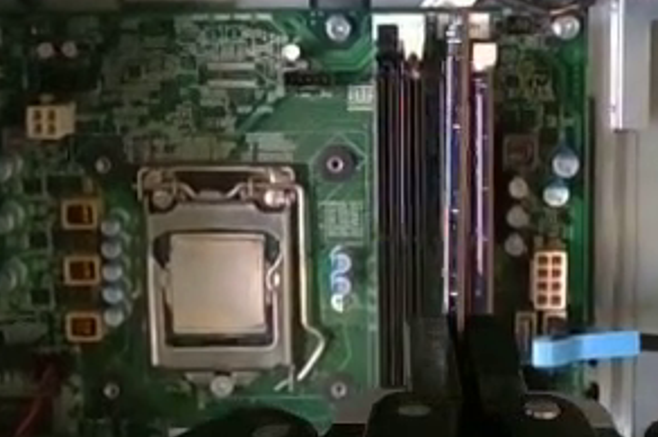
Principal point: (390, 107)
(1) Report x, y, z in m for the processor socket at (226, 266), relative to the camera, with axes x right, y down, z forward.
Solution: (-0.053, 0.051, 0.285)
